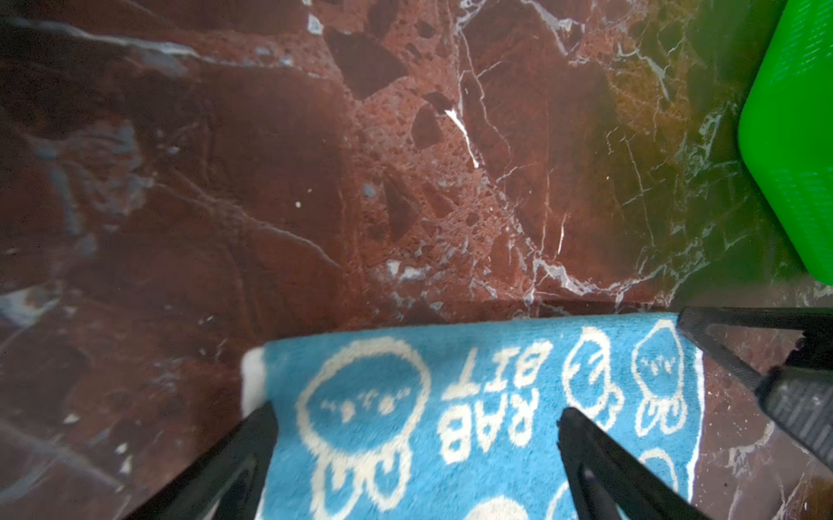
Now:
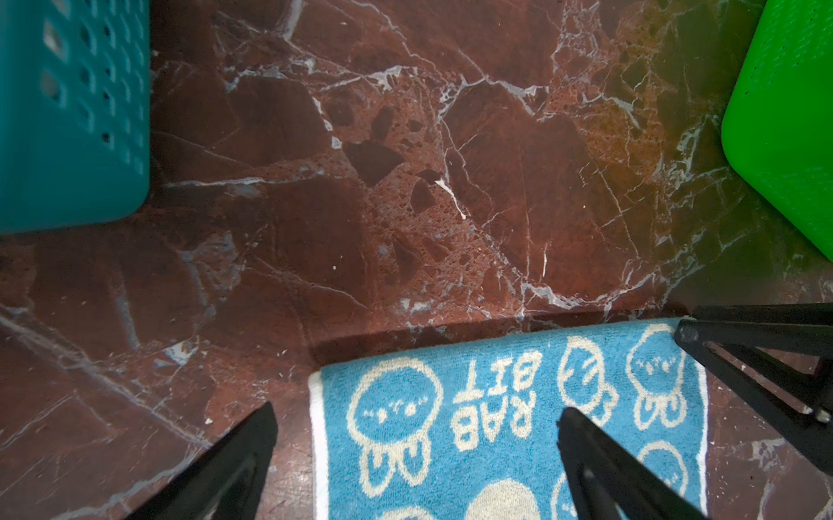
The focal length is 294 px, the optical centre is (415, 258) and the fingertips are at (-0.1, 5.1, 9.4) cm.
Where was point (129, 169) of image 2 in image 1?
out of view
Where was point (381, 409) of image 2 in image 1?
[347, 402]
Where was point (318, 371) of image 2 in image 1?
[261, 349]
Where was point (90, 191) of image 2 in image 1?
out of view
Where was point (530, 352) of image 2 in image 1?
[540, 343]
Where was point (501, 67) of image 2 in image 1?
out of view
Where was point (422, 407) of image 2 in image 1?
[403, 403]
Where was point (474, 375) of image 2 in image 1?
[472, 365]
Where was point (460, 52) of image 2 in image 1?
out of view
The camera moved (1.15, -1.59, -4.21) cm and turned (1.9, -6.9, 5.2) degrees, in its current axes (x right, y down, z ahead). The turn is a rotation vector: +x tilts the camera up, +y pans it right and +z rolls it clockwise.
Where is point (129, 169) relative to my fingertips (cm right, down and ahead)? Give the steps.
Match in image 1: out of view, so can't triangulate
Depth by eye ≈ 10.8 cm
Right of the camera ≈ -10.6 cm
Down from the camera ≈ -3.1 cm
From the fingertips = (right, down, depth) - fingertips = (-10.6, -3.1, 10.8) - (-0.1, 5.1, 9.4) = (-10.5, -8.2, 1.4) cm
Between the fingers? no
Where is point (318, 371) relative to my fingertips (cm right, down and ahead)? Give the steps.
Match in image 1: (261, 349)
Lens distortion: small
With the camera's turn undone = (261, 349) rotated by (-1.9, 6.9, -5.2) degrees = (311, 366)
Disparity in x = 311 - 318 = -7 px, too small to triangulate
Depth by eye ≈ 14.1 cm
Right of the camera ≈ -4.7 cm
Down from the camera ≈ 5.1 cm
From the fingertips = (right, down, depth) - fingertips = (-4.7, 5.1, 14.1) - (-0.1, 5.1, 9.4) = (-4.6, 0.0, 4.7) cm
Between the fingers? no
